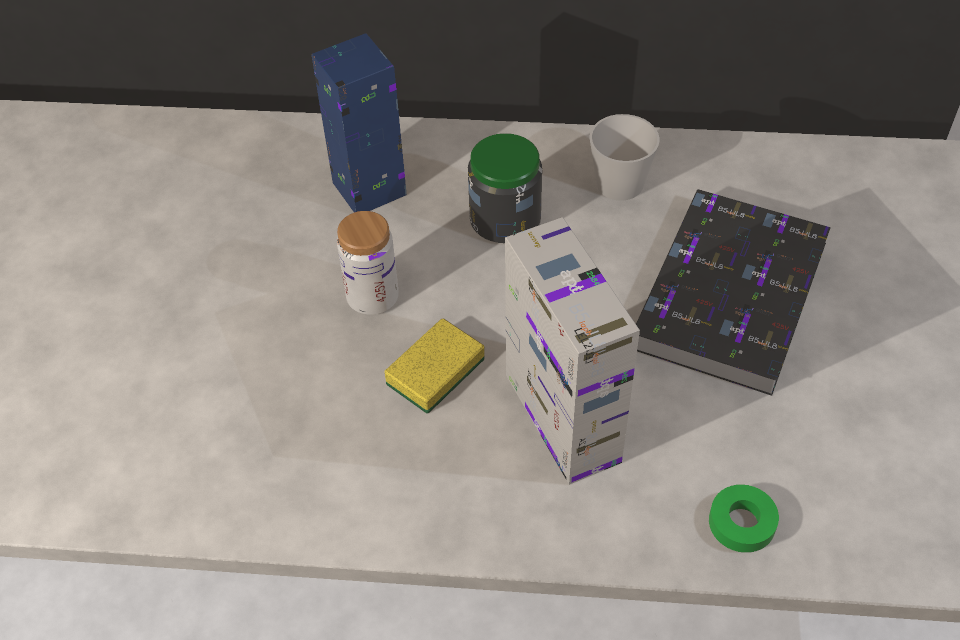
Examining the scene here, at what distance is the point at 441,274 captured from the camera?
1.477m

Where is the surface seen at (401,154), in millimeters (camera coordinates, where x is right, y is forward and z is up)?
(-97, 1501, 205)

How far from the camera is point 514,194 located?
143.2cm

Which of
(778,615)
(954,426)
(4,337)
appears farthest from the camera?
(778,615)

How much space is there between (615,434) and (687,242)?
0.317 metres

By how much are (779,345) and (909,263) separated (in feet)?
0.773

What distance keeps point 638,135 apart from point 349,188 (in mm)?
371

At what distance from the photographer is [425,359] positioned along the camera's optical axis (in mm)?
1366

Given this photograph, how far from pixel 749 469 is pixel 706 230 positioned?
12.59 inches

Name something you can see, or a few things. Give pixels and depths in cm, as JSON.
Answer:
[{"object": "box", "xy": [568, 348], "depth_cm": 112.8}, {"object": "jar", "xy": [367, 262], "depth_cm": 135.9}]

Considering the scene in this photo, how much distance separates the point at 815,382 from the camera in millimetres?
1367

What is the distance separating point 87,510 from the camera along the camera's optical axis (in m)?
1.286

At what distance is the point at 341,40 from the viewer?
1.799 meters

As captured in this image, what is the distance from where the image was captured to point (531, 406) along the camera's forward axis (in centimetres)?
132.4

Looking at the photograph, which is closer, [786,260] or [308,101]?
[786,260]

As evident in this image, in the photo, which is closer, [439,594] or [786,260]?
[786,260]

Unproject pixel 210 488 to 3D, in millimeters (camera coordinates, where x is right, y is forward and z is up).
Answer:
(-289, 1299, -181)

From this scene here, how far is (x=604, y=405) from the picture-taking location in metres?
1.197
